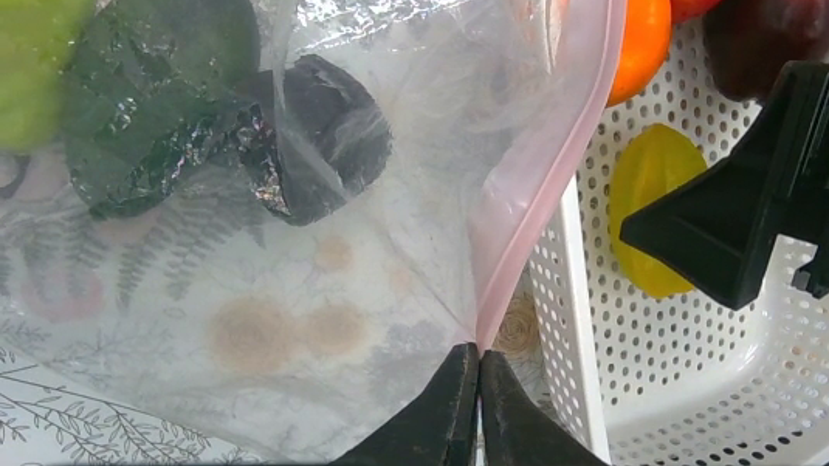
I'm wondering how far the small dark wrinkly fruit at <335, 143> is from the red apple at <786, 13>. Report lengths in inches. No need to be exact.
10

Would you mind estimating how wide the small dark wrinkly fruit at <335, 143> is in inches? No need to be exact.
3

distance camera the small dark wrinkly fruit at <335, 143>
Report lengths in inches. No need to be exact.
12

